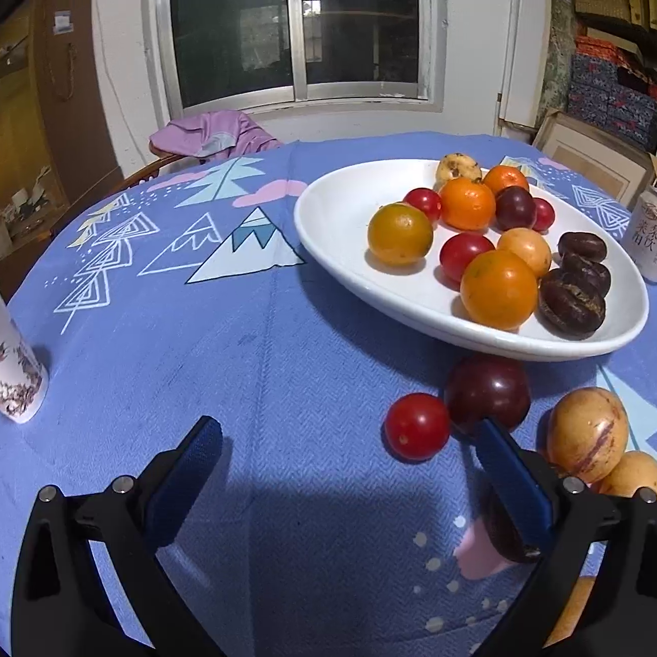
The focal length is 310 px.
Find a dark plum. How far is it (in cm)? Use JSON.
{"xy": [487, 393], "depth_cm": 11.2}
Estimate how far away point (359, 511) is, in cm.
10.8
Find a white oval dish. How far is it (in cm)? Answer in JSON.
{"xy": [333, 217], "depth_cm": 21.1}
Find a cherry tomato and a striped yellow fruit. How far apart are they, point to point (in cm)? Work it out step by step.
Cherry tomato: at (416, 427), depth ≈ 10.9 cm
Striped yellow fruit: at (587, 433), depth ≈ 9.2 cm
Offset across the image ≈ 7.1 cm
Depth offset = 10.9 − 9.2 = 1.7 cm
Total distance = √(offset across the image² + depth offset²) = √(7.1² + 1.7²) = 7.3 cm
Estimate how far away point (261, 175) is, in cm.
32.4
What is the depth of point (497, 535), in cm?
8.7
